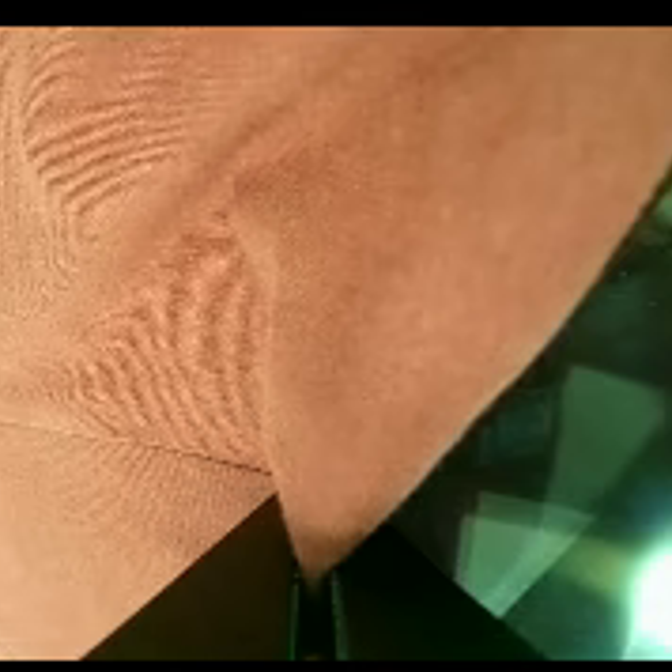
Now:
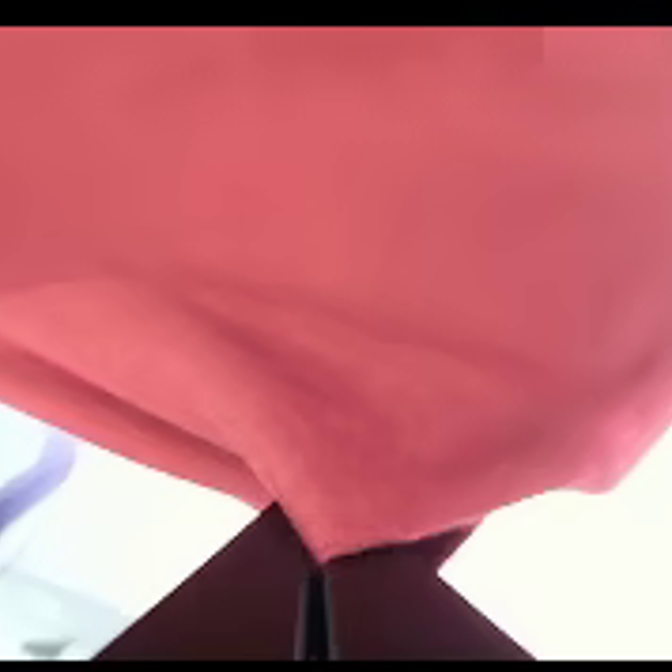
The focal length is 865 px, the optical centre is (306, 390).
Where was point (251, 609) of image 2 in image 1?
on the gripper
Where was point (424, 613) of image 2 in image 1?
on the gripper
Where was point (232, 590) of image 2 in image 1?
on the gripper
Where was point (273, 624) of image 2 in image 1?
on the gripper
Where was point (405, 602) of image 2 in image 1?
on the gripper
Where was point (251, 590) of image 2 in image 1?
on the gripper
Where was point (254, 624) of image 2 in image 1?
on the gripper
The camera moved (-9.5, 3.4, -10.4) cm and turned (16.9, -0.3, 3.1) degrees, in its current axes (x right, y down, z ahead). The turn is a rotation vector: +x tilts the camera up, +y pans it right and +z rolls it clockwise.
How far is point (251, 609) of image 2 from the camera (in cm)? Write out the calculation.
In image 1: it moves with the camera, so can't triangulate
Estimated depth ≈ 13.3 cm
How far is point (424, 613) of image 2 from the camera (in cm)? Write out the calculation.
In image 1: it moves with the camera, so can't triangulate
Estimated depth ≈ 13.3 cm
